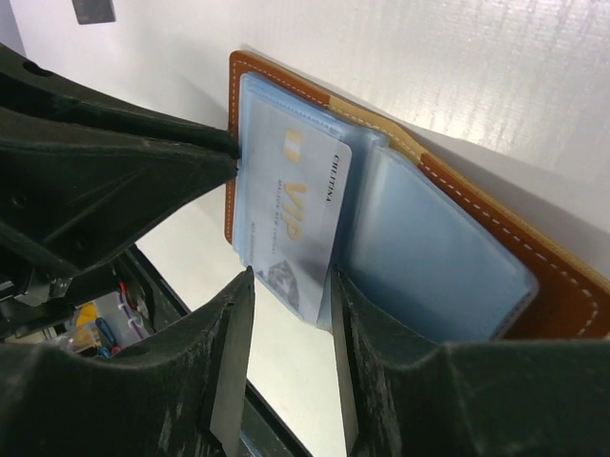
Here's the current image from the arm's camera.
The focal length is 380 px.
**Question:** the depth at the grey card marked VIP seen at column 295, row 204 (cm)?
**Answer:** 14.8 centimeters

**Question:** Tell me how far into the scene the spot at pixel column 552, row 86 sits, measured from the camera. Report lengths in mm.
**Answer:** 82 millimeters

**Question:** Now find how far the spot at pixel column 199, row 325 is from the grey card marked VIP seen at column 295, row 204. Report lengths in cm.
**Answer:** 6.9 centimeters

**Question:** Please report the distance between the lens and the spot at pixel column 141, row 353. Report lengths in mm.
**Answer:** 72 millimeters

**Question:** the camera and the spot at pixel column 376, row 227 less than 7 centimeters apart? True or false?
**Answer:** false

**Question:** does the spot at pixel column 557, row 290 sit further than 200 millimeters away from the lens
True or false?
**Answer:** false

